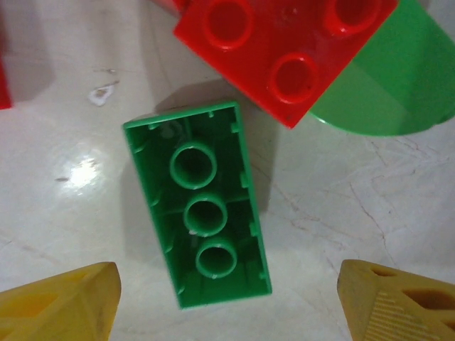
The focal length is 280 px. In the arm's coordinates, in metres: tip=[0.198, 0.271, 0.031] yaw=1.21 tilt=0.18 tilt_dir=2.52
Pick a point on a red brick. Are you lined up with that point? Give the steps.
Red brick: pixel (284, 42)
Where the gripper would land: (228, 276)
Offset right in the image ≈ 0.011 m
Offset up in the image ≈ 0.068 m
Image right, in the arm's axes = (cos(yaw), sin(yaw)) = (cos(1.21), sin(1.21)) = (0.353, 0.936)
Image up, in the arm's axes = (-sin(yaw), cos(yaw)) = (-0.936, 0.353)
Move = offset right × image right + offset up × image up = 0.011 × (0.353, 0.936) + 0.068 × (-0.936, 0.353) = (-0.060, 0.034) m
New position = tip + move = (0.198, 0.271) + (-0.060, 0.034) = (0.138, 0.305) m
Length of the move = √((-0.060)² + 0.034²) = 0.069 m
Lined up (within 0.02 m)? 0.069 ≥ 0.02, so no
